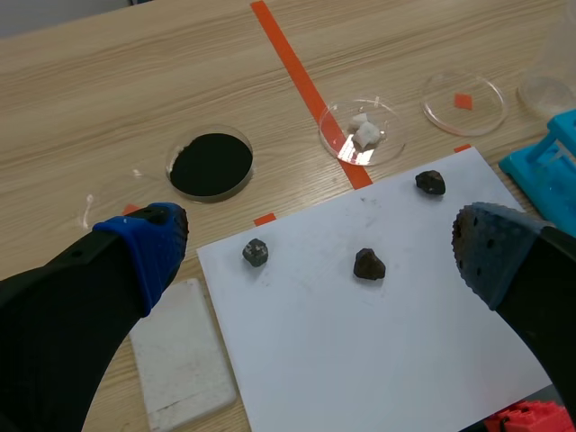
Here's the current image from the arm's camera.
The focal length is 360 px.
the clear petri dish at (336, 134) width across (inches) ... 3.6
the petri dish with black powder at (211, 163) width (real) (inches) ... 3.5
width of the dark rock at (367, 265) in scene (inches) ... 0.9
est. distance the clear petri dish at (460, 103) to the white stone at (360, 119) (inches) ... 4.8
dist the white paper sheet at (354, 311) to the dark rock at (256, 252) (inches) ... 3.7
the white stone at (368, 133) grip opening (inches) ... 0.9
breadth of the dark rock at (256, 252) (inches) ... 0.8
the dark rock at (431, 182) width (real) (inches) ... 1.0
